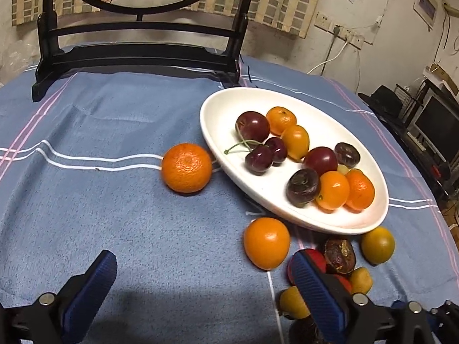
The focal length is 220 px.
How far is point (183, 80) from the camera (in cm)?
36.7
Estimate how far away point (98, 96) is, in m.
0.282
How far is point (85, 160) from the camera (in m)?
0.202
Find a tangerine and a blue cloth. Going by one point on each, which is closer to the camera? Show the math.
Tangerine: pixel (186, 165), depth ~ 18.2 cm
Blue cloth: pixel (184, 342), depth ~ 11.8 cm
Compare the depths: 11.8 < 18.2
Closer: blue cloth
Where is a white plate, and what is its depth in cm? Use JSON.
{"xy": [223, 108], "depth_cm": 27.2}
